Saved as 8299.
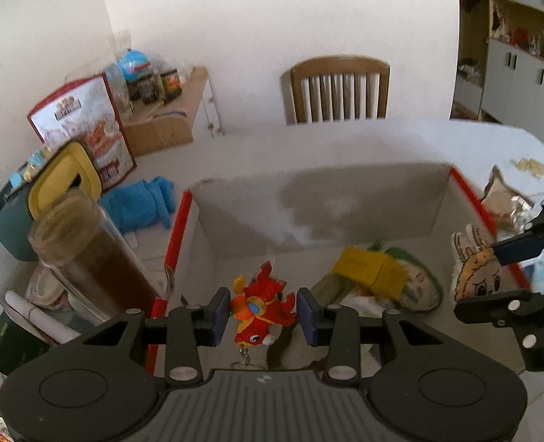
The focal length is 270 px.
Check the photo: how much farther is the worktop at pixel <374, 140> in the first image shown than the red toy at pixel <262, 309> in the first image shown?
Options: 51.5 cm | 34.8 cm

34.8 cm

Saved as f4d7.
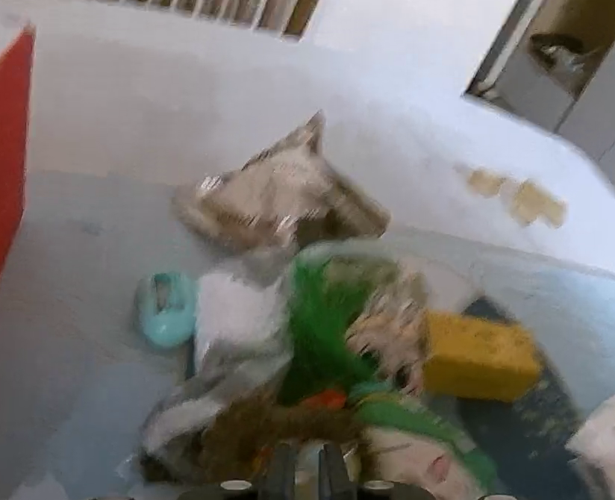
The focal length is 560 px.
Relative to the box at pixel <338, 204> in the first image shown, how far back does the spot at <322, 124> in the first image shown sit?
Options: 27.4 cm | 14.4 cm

27.4 cm

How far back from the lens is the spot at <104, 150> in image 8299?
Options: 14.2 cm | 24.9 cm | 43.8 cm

43.8 cm

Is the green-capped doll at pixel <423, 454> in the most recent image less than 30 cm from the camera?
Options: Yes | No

Yes

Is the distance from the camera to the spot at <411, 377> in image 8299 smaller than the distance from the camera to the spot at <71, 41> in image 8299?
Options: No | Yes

Yes

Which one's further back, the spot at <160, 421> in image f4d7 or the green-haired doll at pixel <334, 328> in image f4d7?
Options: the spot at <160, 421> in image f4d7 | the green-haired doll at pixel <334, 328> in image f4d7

the green-haired doll at pixel <334, 328> in image f4d7

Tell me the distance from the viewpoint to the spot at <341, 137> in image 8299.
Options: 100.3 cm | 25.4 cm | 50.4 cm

50.4 cm

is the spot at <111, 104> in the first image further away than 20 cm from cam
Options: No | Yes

Yes

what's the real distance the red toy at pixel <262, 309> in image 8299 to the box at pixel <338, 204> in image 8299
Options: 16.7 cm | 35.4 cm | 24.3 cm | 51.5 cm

16.7 cm

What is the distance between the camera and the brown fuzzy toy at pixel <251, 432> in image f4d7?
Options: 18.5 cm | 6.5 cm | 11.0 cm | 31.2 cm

18.5 cm

